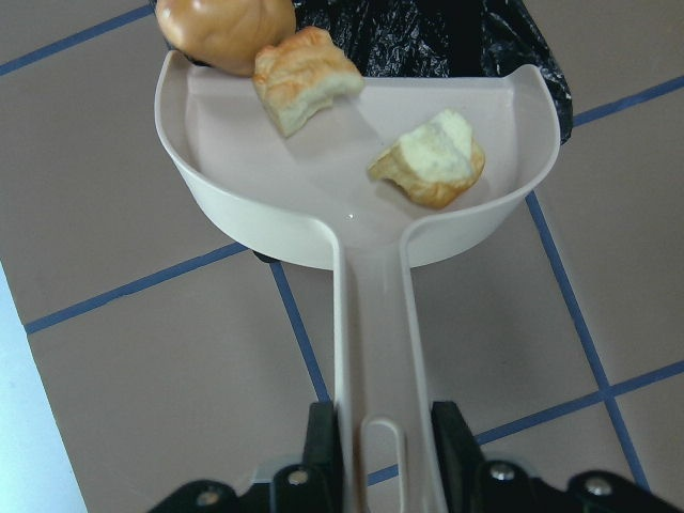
* **the pale yellow chunk located at (434, 160) depth estimate:** 26 cm
* **camera-to-golden-brown chunk located at (305, 79) distance:** 27 cm
* **3D dist the beige dustpan located at (322, 202) to the golden-brown chunk located at (305, 79):** 7 cm
* **the beige dustpan located at (322, 202) depth estimate:** 26 cm
* **distant one of the point at (434, 207), the point at (576, 184):** The point at (576, 184)
* **the point at (399, 447) z-depth:** 14 cm
